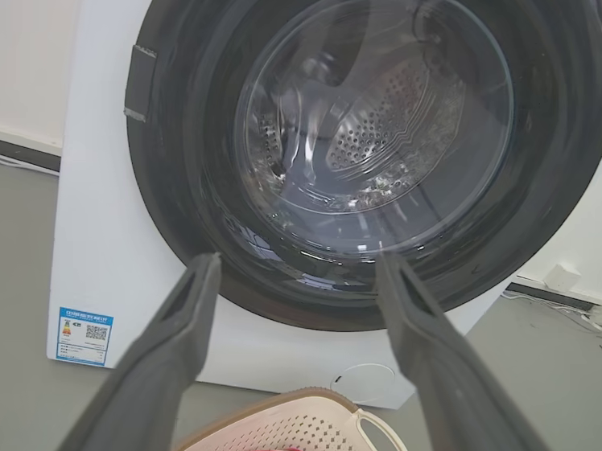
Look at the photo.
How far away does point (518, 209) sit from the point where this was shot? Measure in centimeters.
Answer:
Approximately 45.0 cm
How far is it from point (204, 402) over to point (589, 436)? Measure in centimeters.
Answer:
Approximately 84.8 cm
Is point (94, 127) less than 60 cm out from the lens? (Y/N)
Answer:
Y
